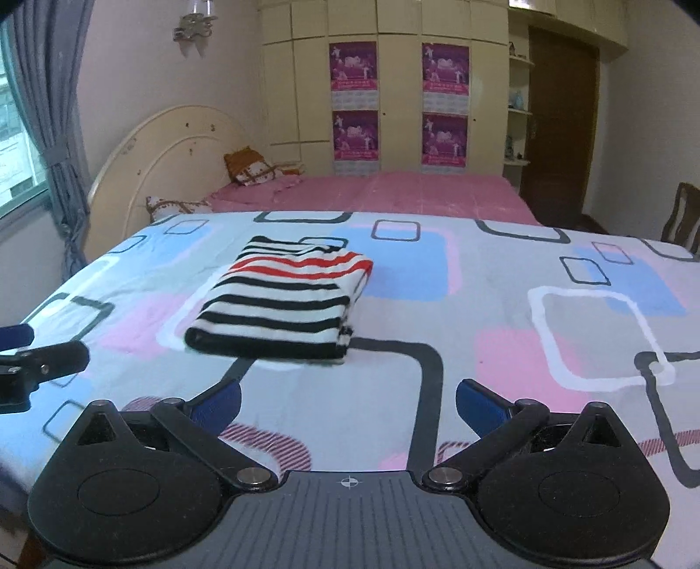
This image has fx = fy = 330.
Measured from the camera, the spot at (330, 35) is 1.9 metres away.
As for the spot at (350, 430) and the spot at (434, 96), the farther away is the spot at (434, 96).
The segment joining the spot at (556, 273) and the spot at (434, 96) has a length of 2.3 metres.
